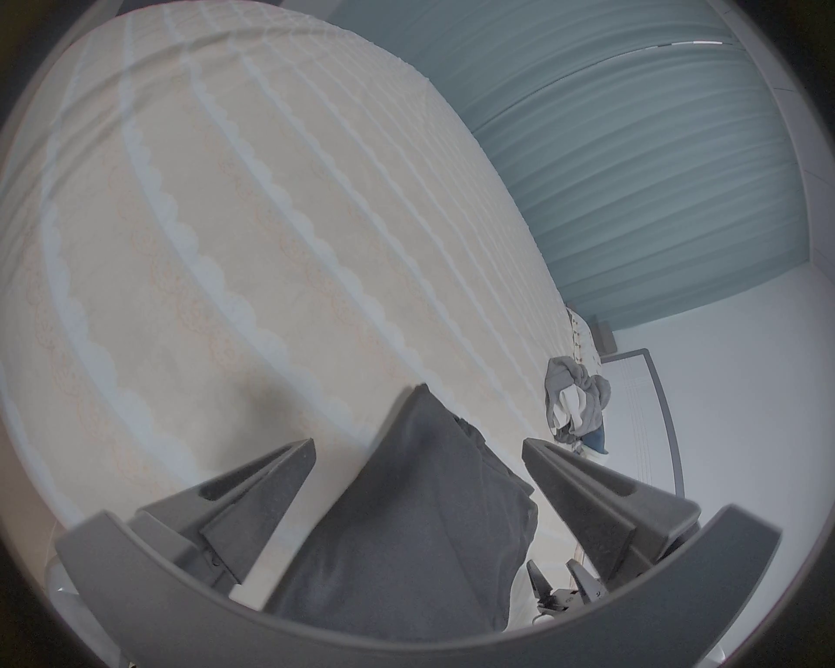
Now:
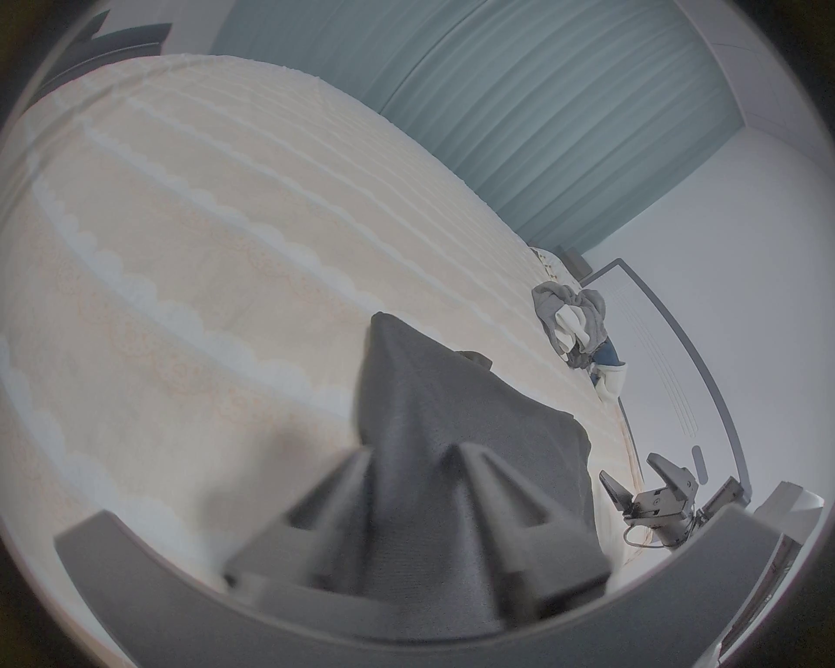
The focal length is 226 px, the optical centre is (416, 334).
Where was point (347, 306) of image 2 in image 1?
[393, 361]
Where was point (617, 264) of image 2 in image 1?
[642, 353]
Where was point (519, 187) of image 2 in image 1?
[579, 247]
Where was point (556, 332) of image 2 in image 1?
[555, 406]
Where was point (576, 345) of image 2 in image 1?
[568, 424]
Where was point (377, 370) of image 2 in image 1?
[402, 426]
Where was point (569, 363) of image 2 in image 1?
[556, 437]
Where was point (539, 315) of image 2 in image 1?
[546, 386]
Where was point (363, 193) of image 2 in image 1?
[435, 241]
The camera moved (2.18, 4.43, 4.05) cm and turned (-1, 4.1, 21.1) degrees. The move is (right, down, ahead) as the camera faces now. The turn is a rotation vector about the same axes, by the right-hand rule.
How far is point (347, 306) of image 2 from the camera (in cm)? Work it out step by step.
Same point in image 1: (393, 361)
Lens distortion: small
Corrected for the turn = (393, 361) rotated by (1, -4.1, -21.1) degrees = (388, 367)
Parallax in y = 367 − 306 = 61 px
Pixels from centre = 367 − 334 = 33 px
Depth = (focal length × move down − pixels from centre × move ahead) ÷ parallax = (226 × 4.43 − 33 × 4.05) ÷ 61 = (1001.18 − 133.65) ÷ 61 = 867.53 ÷ 61 = 14.2 cm
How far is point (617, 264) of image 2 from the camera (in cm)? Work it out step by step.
Same point in image 1: (642, 353)
Lens distortion: too large to triangulate
Estimated depth ≈ 111.3 cm
